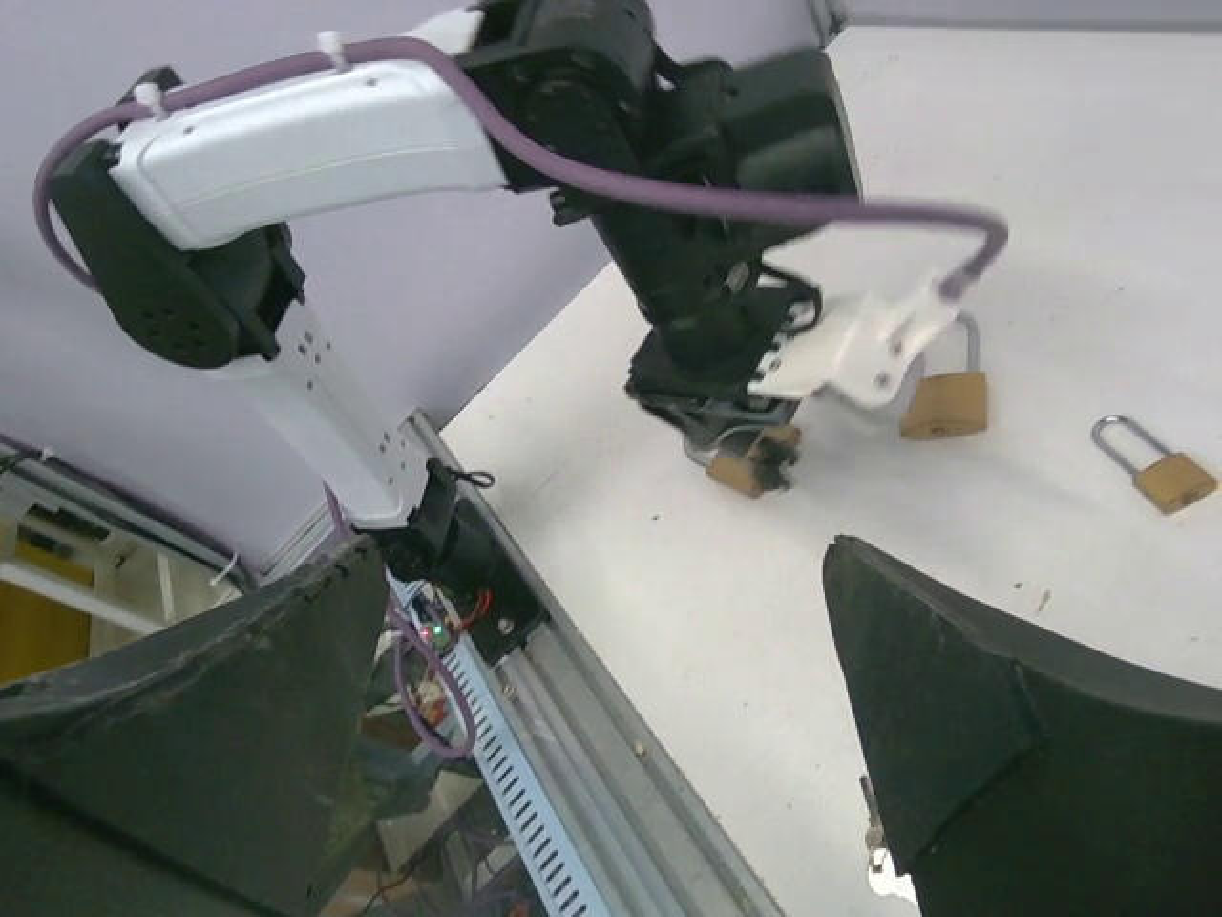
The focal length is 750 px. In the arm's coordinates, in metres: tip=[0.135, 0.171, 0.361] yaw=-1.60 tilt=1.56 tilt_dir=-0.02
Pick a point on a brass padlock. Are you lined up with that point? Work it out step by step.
Brass padlock: pixel (1173, 482)
Going straight down, the gripper lands at: (968, 857)
Error right in the image ≈ 0.163 m
Error up in the image ≈ 0.174 m
Image right, in the arm's axes = (cos(yaw), sin(yaw)) = (cos(-1.60), sin(-1.60)) = (-0.029, -1.000)
Image up, in the arm's axes = (-sin(yaw), cos(yaw)) = (1.000, -0.029)
Move = error right × image right + error up × image up = 0.163 × (-0.029, -1.000) + 0.174 × (1.000, -0.029) = (0.169, -0.168) m
Target = tip + move = (0.135, 0.171) + (0.169, -0.168) = (0.304, 0.003) m
Length of the move = √(0.169² + (-0.168)²) = 0.238 m
Lined up (within 0.02 m)? 0.238 ≥ 0.02, so no
